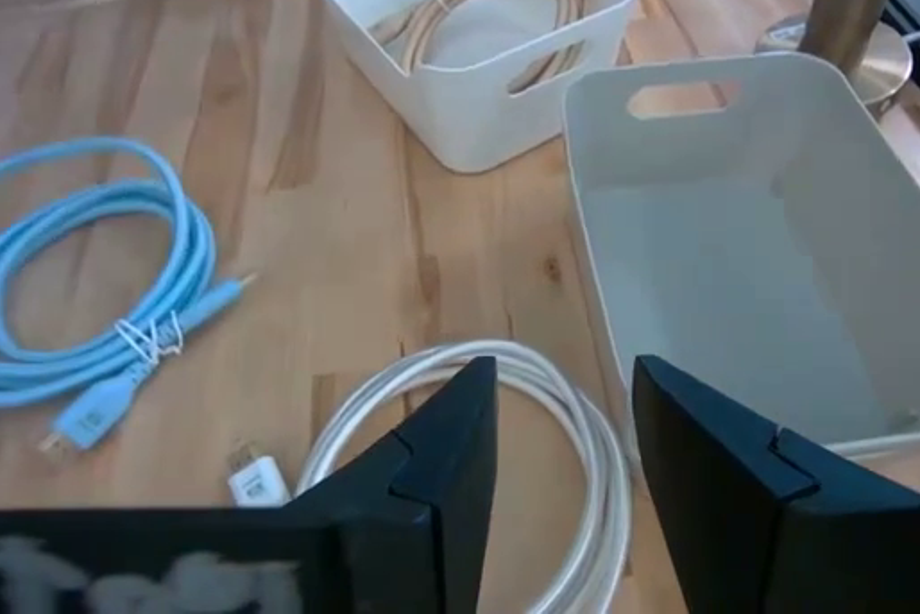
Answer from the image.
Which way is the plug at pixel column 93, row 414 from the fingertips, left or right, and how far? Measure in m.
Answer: left 0.205
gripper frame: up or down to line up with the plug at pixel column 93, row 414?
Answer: down
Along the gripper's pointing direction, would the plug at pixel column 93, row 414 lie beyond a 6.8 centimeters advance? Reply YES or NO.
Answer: YES
